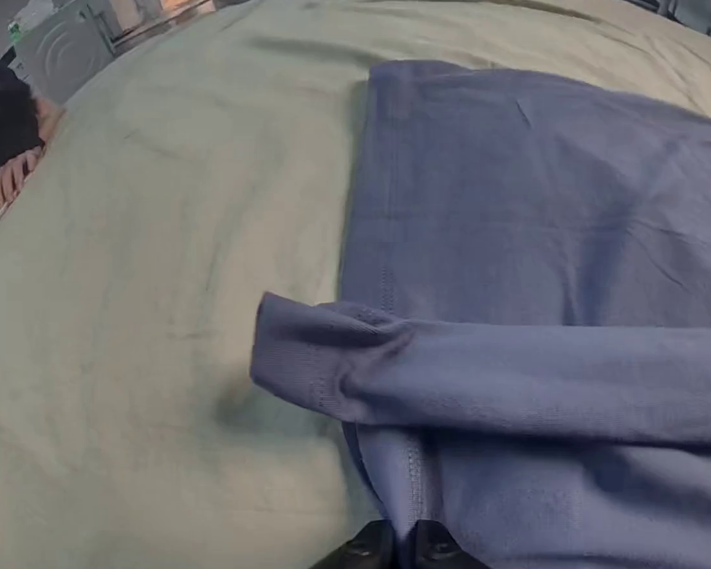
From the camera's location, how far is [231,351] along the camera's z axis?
0.465ft

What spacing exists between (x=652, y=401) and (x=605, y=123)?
0.190 metres

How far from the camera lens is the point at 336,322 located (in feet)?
0.377

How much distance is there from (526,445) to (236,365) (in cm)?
11.1

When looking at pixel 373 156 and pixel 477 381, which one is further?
pixel 373 156

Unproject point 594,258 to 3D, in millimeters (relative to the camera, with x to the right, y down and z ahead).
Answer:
(101, -16, 135)

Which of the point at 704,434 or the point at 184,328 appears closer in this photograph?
the point at 704,434

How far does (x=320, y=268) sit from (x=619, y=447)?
0.438 feet

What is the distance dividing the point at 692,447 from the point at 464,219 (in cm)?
13.3

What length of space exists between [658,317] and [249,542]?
180mm

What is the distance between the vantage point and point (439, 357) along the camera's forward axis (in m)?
0.112

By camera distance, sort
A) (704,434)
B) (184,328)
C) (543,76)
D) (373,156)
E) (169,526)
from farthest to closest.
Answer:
(543,76), (373,156), (184,328), (169,526), (704,434)

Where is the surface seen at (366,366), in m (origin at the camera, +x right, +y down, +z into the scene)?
(0.003, 0.026, 0.114)

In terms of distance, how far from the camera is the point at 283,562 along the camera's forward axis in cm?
9.4

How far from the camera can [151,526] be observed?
10.7 cm

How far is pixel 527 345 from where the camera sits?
109 millimetres

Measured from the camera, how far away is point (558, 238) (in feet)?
0.478

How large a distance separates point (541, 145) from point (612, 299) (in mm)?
101

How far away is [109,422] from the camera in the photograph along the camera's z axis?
0.136 m

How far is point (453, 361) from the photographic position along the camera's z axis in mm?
110

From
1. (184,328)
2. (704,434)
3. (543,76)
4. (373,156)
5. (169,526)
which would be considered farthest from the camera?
(543,76)

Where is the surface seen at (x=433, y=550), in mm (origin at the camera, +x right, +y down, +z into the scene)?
(17, 63, 69)

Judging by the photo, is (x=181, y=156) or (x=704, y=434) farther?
(x=181, y=156)
